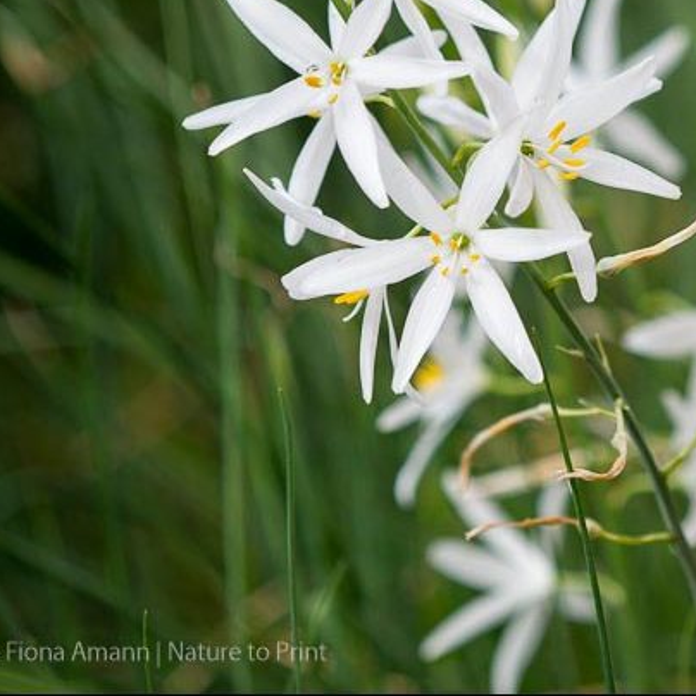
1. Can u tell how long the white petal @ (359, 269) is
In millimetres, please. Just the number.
20
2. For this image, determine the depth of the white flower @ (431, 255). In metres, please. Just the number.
0.31
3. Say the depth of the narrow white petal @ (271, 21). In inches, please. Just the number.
12
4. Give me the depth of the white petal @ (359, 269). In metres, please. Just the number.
0.30
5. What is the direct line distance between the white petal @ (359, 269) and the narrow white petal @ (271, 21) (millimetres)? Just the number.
34
